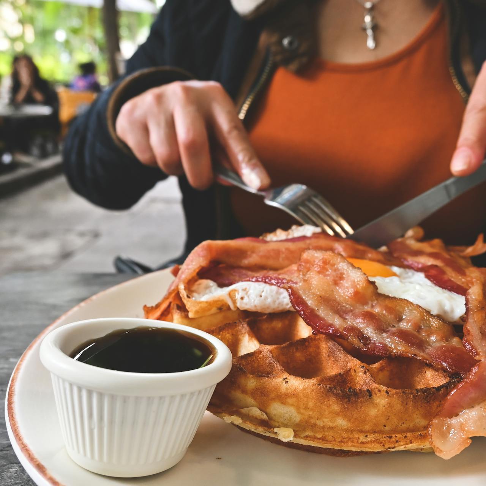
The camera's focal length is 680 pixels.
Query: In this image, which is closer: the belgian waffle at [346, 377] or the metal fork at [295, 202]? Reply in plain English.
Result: Comparing the belgian waffle at [346, 377] with the metal fork at [295, 202], the nearer to the camera is the belgian waffle.
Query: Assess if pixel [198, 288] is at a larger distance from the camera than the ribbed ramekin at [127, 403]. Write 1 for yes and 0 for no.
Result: 1
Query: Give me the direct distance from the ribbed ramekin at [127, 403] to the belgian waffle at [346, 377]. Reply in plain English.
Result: The segment joining the ribbed ramekin at [127, 403] and the belgian waffle at [346, 377] has a length of 8.7 cm.
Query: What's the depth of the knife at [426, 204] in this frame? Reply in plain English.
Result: The knife at [426, 204] lies at roughly 37.2 cm from the camera.
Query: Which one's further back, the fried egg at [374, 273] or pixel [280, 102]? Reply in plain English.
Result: Of the two, the fried egg at [374, 273] and pixel [280, 102], the farther is pixel [280, 102].
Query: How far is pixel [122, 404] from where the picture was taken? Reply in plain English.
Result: The z-distance from the camera to pixel [122, 404] is 23.6 cm.
